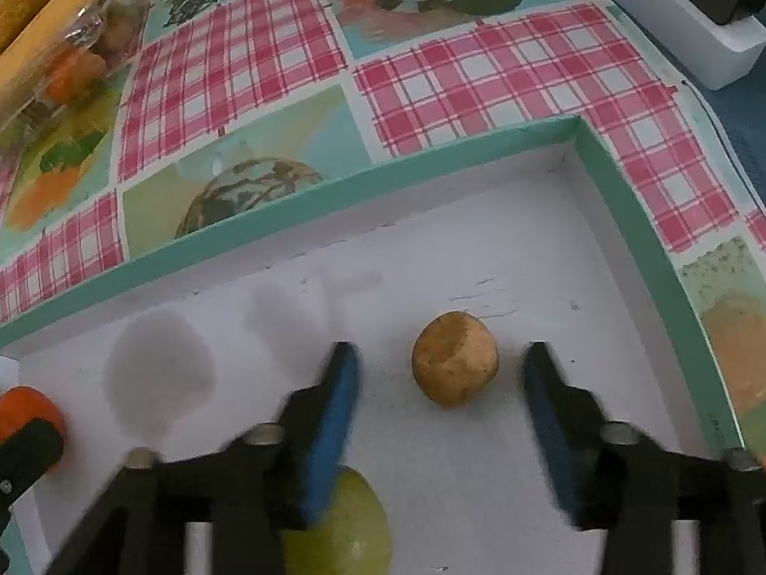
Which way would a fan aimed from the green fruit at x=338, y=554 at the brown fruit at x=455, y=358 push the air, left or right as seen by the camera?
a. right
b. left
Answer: a. right
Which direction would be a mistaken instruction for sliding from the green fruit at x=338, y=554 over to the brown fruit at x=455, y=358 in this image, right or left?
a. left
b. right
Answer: a. left
